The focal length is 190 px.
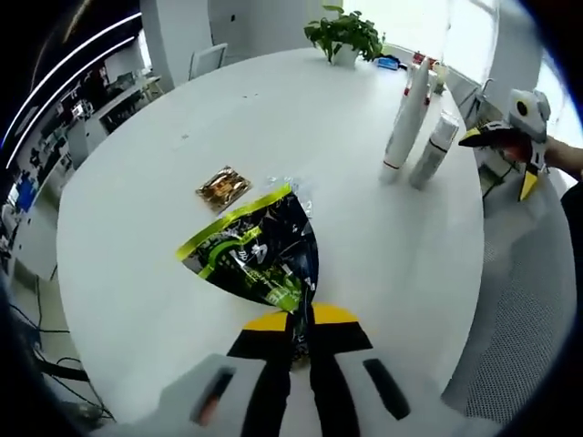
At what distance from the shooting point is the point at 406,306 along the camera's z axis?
0.166 metres

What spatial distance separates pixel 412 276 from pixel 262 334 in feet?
0.598

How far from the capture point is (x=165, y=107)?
0.487 m

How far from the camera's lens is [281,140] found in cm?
31.3

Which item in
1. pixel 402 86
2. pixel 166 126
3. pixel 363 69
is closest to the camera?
pixel 166 126

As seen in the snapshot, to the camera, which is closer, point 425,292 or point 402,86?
point 425,292

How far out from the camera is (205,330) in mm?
155

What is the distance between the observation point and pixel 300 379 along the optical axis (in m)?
0.132

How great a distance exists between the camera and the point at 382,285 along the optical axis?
0.181 meters

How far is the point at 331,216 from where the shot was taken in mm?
229

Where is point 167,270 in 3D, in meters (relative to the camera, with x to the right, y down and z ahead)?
(-0.156, 0.065, 0.190)

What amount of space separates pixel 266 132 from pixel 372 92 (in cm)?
40.5

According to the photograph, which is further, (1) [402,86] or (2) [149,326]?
(1) [402,86]

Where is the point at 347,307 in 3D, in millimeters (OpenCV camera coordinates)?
(52, 89, 171)

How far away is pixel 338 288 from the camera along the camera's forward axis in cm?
18.2

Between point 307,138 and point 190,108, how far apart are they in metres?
0.394

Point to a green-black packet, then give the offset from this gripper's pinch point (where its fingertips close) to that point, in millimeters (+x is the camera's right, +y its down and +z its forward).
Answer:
[260,250], offset (-21, -28, 0)

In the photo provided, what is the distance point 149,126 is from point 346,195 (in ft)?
1.973

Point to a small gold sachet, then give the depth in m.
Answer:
(223, 186), 0.258 m
